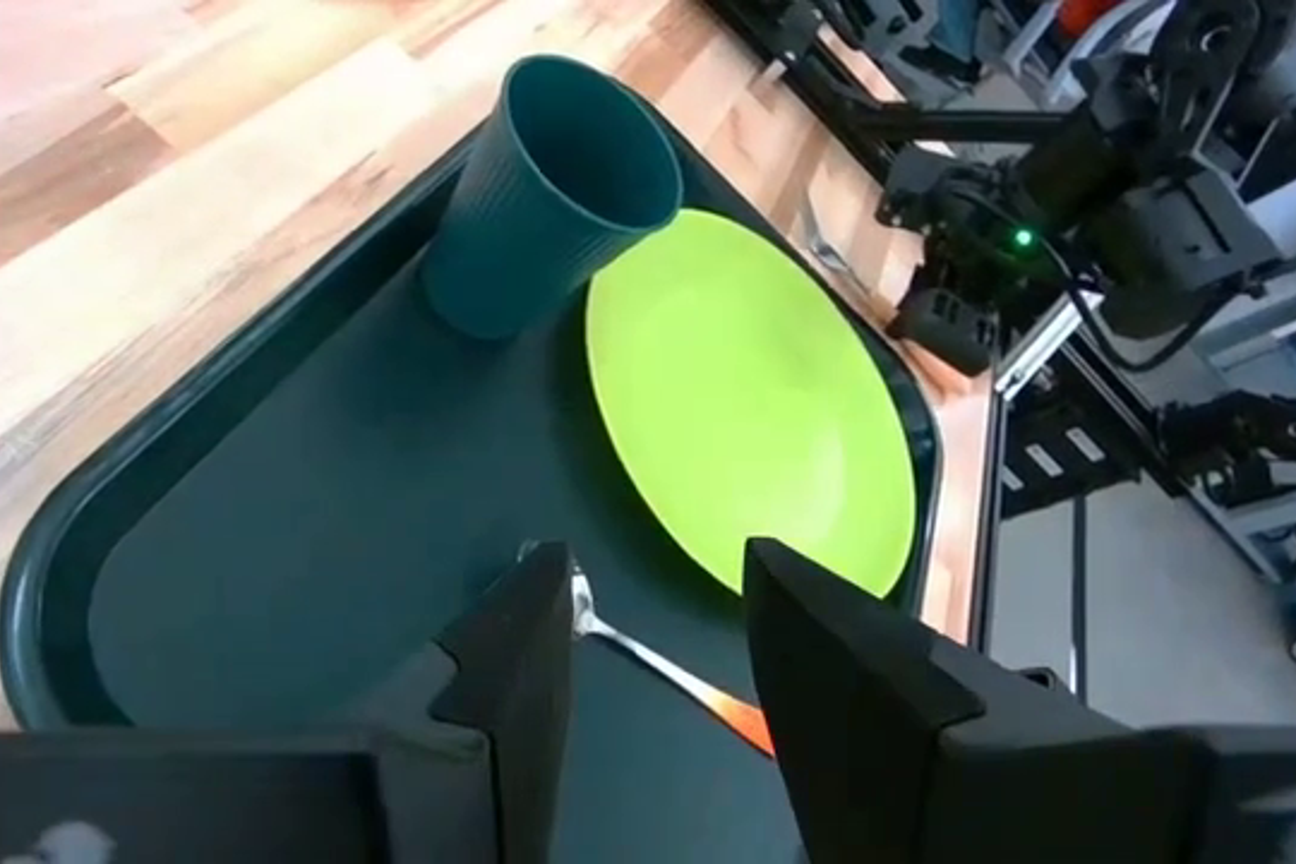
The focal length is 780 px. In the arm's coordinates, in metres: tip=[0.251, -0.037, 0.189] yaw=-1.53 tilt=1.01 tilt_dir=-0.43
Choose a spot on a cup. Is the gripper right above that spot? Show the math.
Cup: at (565, 109)
Where the gripper would land: (268, 740)
Error right in the picture ≈ 0.047 m
Error up in the picture ≈ 0.235 m
Picture right, in the arm's axes = (cos(yaw), sin(yaw)) = (cos(-1.53), sin(-1.53)) = (0.041, -0.999)
Picture up, in the arm's axes = (-sin(yaw), cos(yaw)) = (0.999, 0.041)
Move = error right * picture right + error up * picture up = 0.047 * (0.041, -0.999) + 0.235 * (0.999, 0.041) = (0.237, -0.037) m
New position = tip + move = (0.251, -0.037) + (0.237, -0.037) = (0.488, -0.074) m
Distance to move = sqrt(0.237^2 + (-0.037)^2) = 0.240 m
Lined up (within 0.02 m)? 0.240 >= 0.02, so no
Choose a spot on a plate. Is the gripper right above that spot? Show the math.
Plate: at (740, 392)
Where the gripper would land: (268, 740)
Error right in the picture ≈ 0.225 m
Error up in the picture ≈ 0.206 m
Picture right, in the arm's axes = (cos(yaw), sin(yaw)) = (cos(-1.53), sin(-1.53)) = (0.041, -0.999)
Picture up, in the arm's axes = (-sin(yaw), cos(yaw)) = (0.999, 0.041)
Move = error right * picture right + error up * picture up = 0.225 * (0.041, -0.999) + 0.206 * (0.999, 0.041) = (0.215, -0.216) m
New position = tip + move = (0.251, -0.037) + (0.215, -0.216) = (0.466, -0.253) m
Distance to move = sqrt(0.215^2 + (-0.216)^2) = 0.305 m
Lined up (within 0.02 m)? 0.305 >= 0.02, so no
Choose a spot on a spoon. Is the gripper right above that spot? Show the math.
Spoon: at (735, 711)
Where the gripper would land: (268, 740)
Error right in the picture ≈ 0.205 m
Error up in the picture ≈ 0.028 m
Picture right, in the arm's axes = (cos(yaw), sin(yaw)) = (cos(-1.53), sin(-1.53)) = (0.041, -0.999)
Picture up, in the arm's axes = (-sin(yaw), cos(yaw)) = (0.999, 0.041)
Move = error right * picture right + error up * picture up = 0.205 * (0.041, -0.999) + 0.028 * (0.999, 0.041) = (0.036, -0.204) m
New position = tip + move = (0.251, -0.037) + (0.036, -0.204) = (0.287, -0.241) m
Distance to move = sqrt(0.036^2 + (-0.204)^2) = 0.207 m
Lined up (within 0.02 m)? 0.207 >= 0.02, so no
